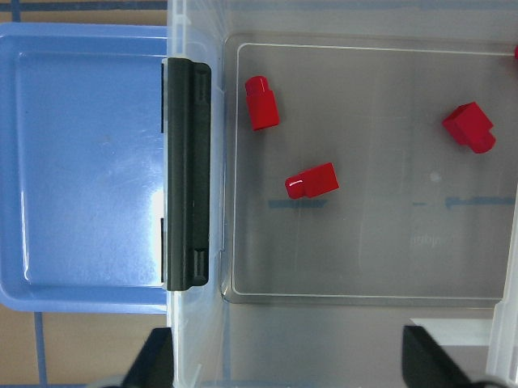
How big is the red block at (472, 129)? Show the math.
Real span ≈ 6.2 cm
Edge pixels: (455, 109), (489, 149)
Span in pixels = √((489 - 455)² + (149 - 109)²) = 52 px
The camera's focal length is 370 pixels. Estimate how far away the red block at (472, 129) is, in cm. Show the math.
Distance from the camera = focal length · real span / span in pixels = 370 · 6.2 / 52 = 44.1 cm
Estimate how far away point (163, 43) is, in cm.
42.6
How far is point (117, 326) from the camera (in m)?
0.480
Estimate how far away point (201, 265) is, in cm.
30.3
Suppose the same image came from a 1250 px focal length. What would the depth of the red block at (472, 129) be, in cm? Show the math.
Distance from the camera = focal length · real span / span in pixels = 1250 · 6.2 / 52 = 149.0 cm
